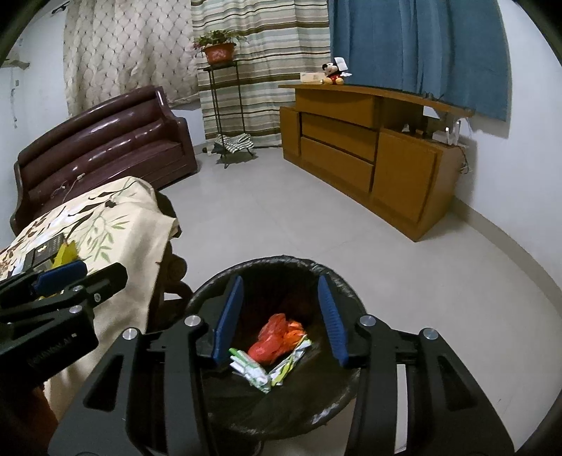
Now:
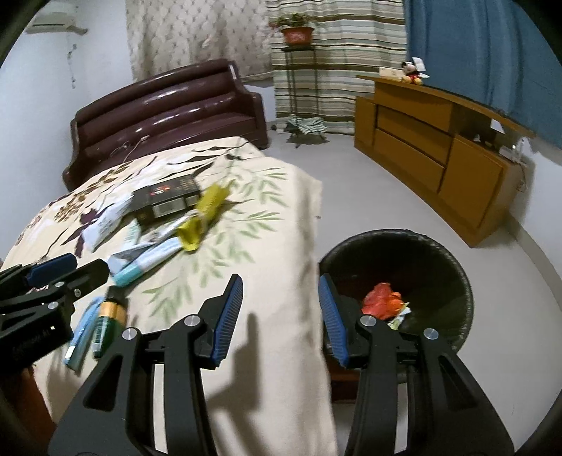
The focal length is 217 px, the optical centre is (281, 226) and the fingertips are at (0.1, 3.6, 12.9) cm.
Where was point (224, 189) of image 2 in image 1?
[78, 246]
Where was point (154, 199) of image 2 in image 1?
[35, 261]
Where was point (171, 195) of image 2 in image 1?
[44, 257]
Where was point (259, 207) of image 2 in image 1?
[91, 264]
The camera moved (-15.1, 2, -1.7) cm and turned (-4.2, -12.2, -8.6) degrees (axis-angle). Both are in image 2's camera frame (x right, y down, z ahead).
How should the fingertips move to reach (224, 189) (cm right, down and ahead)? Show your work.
In image 1: (78, 246)
Lens distortion: too large to triangulate
Depth: about 23.1 cm
Right of the camera: about -6.2 cm
Down from the camera: about -4.1 cm
Offset = (right, down, depth) - fingertips = (-6.2, -4.1, 23.1) - (0.1, 3.6, 12.9) = (-6.3, -7.7, 10.2) cm
Is that point where the fingertips would close? no
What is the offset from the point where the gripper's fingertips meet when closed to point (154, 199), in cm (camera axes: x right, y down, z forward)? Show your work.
In image 1: (35, 261)
Lens distortion: too large to triangulate
Depth: about 22.4 cm
Right of the camera: about -15.0 cm
Down from the camera: about -3.2 cm
Offset = (right, down, depth) - fingertips = (-15.0, -3.2, 22.4) - (0.1, 3.6, 12.9) = (-15.1, -6.8, 9.5) cm
Is that point where the fingertips would close? no
